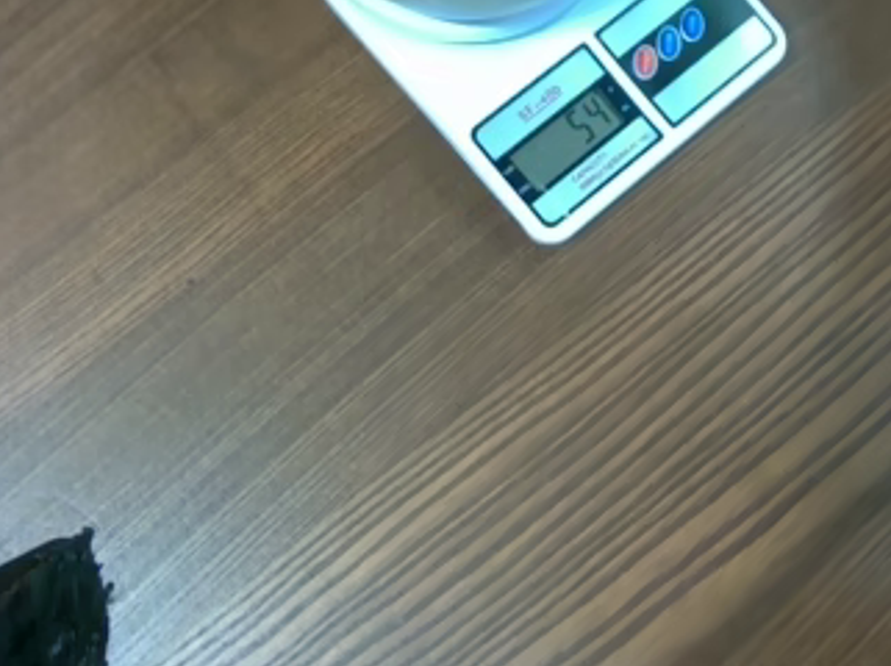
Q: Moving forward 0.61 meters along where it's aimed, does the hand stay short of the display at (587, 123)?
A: nope
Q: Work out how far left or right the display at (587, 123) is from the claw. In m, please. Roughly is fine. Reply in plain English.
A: For the fingers to line up with the display at (587, 123), the hand should shift 0.02 meters to the right.
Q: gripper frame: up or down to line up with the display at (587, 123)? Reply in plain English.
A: For pointing at the display at (587, 123), the required vertical shift in the gripper's own frame is down.
